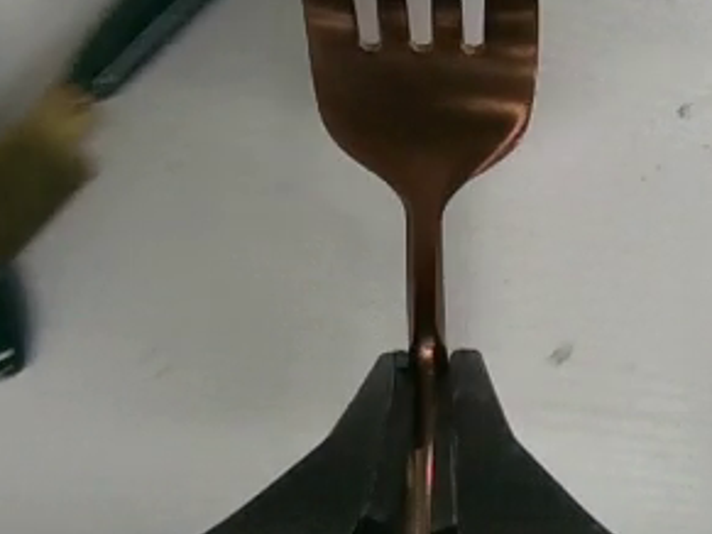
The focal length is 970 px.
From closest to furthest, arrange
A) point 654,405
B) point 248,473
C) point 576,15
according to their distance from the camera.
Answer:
1. point 576,15
2. point 654,405
3. point 248,473

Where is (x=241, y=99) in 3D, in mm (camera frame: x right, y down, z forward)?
(-21, -31, 183)

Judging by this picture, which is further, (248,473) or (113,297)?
(248,473)

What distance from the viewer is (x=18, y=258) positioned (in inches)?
8.12

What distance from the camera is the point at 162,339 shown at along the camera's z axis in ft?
0.724

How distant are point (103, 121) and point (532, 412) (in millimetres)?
111

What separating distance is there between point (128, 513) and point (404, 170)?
0.161 m

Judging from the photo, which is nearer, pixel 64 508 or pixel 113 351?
pixel 113 351

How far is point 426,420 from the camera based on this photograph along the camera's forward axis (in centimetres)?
11.7

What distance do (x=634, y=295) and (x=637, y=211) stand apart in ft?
0.067

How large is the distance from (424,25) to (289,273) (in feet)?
0.234

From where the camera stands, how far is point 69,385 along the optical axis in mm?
233

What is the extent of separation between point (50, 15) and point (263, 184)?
0.049 metres

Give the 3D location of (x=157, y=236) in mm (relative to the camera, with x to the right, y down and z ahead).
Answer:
(-40, -6, 204)

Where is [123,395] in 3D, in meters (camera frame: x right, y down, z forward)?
(-0.053, 0.030, 0.233)

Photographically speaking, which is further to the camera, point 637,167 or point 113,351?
point 113,351

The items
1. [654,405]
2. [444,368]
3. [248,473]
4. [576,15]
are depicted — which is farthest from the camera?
[248,473]

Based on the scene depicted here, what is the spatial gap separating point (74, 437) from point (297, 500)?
0.546 feet

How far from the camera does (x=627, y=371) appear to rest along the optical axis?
0.209m

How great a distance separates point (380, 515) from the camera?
8.5 centimetres

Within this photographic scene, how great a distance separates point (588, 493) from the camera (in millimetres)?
233

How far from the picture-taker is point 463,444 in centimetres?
10.1

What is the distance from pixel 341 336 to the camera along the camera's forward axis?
0.702 ft
